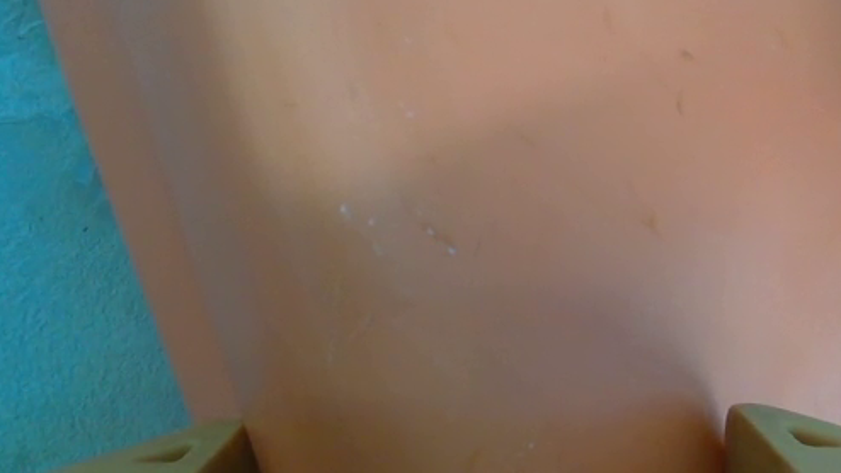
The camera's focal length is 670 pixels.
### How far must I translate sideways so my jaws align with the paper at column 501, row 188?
0.2 cm to the right

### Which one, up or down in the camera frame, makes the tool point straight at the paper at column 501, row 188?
Up

